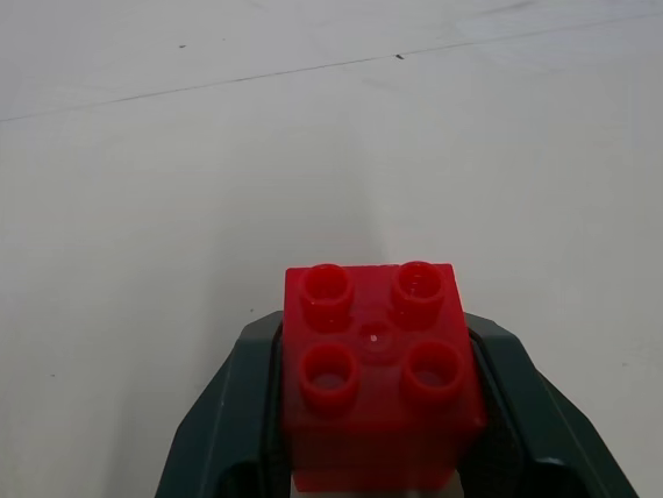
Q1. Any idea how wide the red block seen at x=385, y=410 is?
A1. Around 2.9 centimeters

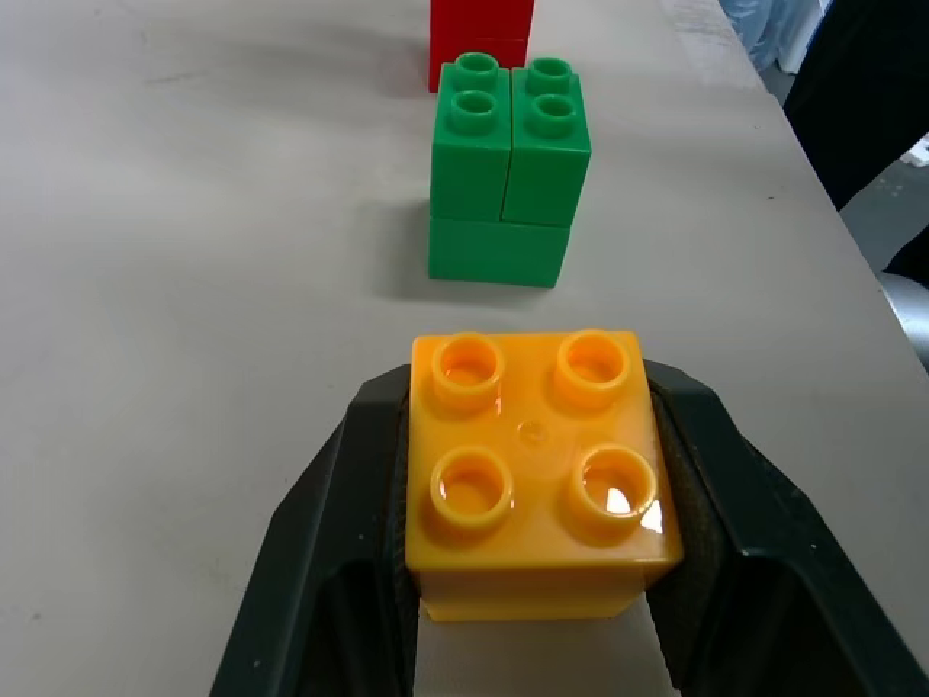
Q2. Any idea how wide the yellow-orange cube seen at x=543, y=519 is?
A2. Around 3.2 centimeters

